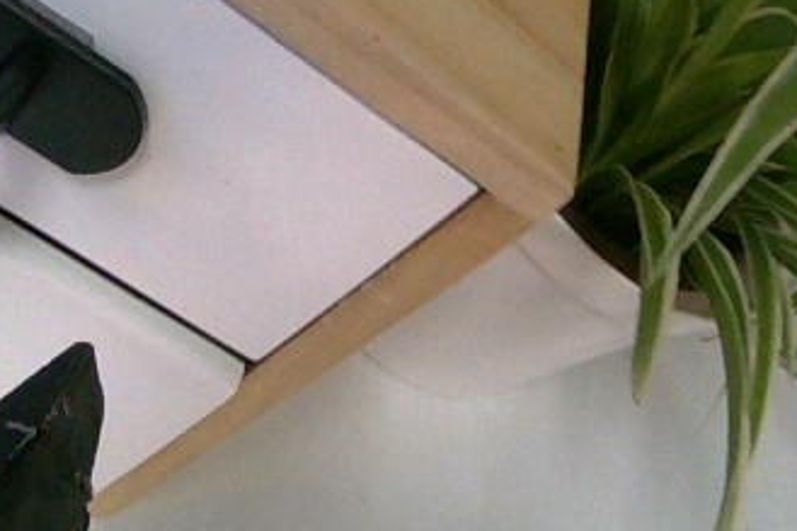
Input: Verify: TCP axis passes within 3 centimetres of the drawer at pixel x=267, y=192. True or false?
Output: False.
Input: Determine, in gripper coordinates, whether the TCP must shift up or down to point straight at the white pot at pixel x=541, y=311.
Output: Go down.
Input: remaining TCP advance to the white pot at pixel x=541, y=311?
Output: Estimated 20 centimetres.
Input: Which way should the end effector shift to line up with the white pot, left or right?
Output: Pretty sure it's right.
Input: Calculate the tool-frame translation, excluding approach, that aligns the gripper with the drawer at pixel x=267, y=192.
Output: You'd move 3 centimetres left and 3 centimetres down.
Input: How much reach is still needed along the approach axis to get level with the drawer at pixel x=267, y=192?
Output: 8 centimetres ahead.
